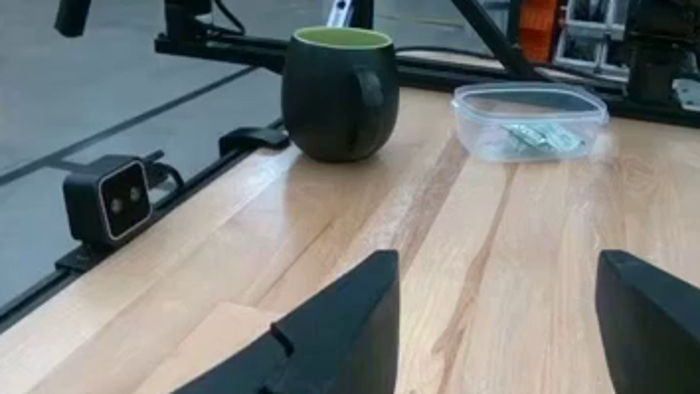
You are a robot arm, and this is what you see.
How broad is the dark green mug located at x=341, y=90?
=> 9.8cm
